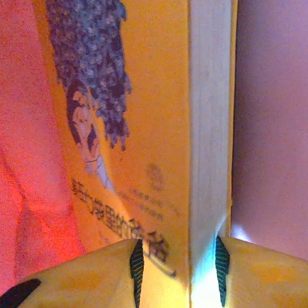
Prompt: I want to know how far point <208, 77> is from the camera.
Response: 0.074m

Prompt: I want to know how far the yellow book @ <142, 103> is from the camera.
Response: 0.088m

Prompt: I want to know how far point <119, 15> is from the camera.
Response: 0.087m

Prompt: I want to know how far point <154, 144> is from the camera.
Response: 0.088m

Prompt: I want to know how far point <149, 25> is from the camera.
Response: 0.076m

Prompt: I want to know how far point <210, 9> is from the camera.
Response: 0.069m

